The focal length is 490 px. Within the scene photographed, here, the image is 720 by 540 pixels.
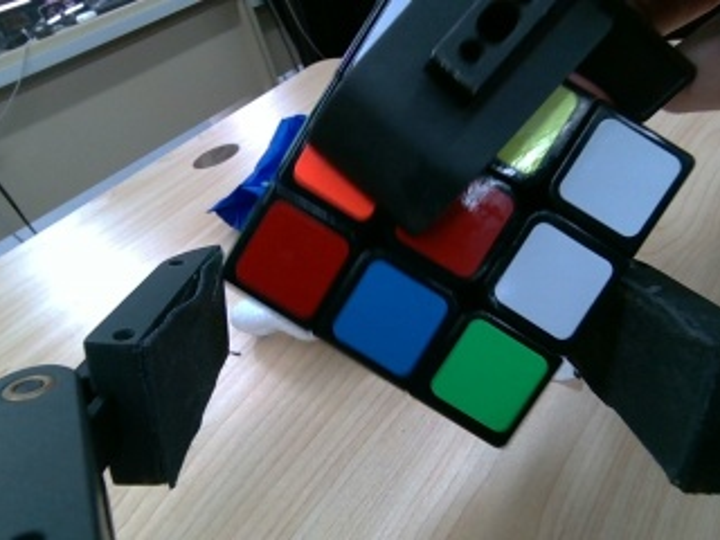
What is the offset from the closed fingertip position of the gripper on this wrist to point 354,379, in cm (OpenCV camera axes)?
(-1.0, 4.6, 10.5)

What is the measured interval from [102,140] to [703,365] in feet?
5.46

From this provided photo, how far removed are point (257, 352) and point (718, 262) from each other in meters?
0.21

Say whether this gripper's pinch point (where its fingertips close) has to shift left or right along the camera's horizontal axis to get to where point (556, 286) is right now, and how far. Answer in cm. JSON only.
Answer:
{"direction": "right", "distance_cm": 3.1}

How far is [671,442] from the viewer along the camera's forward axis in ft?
0.25

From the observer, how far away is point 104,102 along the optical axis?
4.700 ft

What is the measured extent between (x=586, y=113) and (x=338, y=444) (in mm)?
150

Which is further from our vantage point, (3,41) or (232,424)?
(3,41)

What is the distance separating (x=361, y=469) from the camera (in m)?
0.18

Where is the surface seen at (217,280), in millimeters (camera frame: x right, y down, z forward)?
(-28, 2, 94)

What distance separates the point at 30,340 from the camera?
1.016ft

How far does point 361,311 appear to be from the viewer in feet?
0.31

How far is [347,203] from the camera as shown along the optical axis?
3.64 inches

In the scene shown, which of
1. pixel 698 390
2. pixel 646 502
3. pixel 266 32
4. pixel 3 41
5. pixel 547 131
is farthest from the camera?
pixel 266 32

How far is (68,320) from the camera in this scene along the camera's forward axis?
0.32 m

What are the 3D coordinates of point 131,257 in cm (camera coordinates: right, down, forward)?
(-17.1, -0.9, 36.2)

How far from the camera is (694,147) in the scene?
28.4cm

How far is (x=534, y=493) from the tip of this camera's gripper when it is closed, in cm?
9.9

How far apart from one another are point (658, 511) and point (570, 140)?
0.12 meters

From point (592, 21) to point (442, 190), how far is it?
3.5 centimetres

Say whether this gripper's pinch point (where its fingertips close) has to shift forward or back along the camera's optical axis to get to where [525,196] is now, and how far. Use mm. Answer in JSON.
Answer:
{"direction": "back", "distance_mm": 19}

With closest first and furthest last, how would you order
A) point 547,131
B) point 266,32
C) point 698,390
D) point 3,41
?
1. point 698,390
2. point 547,131
3. point 3,41
4. point 266,32

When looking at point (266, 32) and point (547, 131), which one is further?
point (266, 32)

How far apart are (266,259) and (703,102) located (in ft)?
0.38

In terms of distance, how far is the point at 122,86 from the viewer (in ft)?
4.79

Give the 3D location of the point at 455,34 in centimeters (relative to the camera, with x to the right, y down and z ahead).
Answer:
(1.5, -3.7, 7.6)

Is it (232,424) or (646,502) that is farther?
(232,424)
